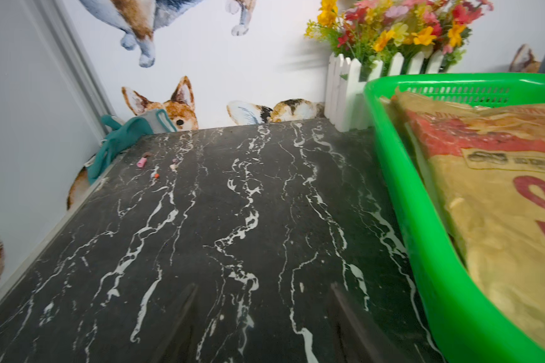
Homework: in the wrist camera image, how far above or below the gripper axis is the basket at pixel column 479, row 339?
0.4 cm down.
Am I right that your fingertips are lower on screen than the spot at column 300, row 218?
Yes.
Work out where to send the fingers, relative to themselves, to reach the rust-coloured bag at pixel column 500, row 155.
18.8 cm right / 2.5 cm up / 9.5 cm forward.
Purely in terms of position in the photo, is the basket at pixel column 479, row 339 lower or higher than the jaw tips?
Lower.
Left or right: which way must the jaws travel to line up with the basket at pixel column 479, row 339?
Right.
